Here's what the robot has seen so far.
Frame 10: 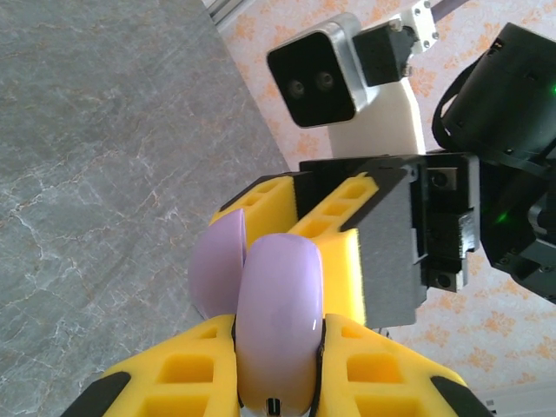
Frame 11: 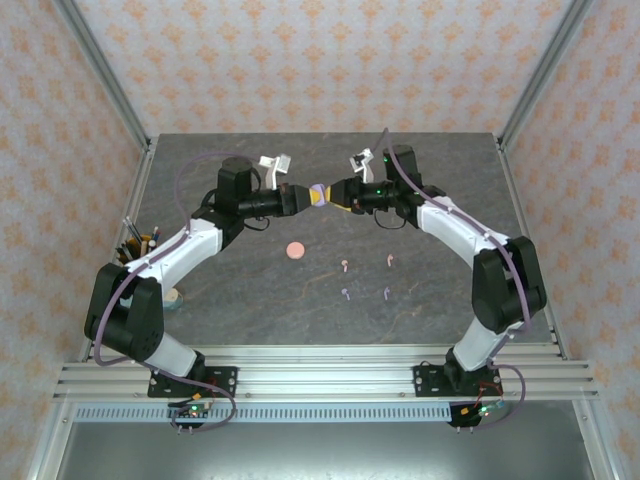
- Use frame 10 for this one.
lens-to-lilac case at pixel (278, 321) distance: 7.2 cm
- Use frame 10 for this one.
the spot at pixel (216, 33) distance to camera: 67.5 cm
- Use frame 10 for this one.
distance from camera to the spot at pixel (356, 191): 13.2 cm
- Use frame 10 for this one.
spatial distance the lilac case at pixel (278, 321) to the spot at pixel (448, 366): 83.4 cm
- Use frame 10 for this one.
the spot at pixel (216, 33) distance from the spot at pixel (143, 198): 45.5 cm
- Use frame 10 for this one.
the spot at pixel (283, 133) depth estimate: 75.5 cm
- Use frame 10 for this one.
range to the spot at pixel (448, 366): 74.1 cm
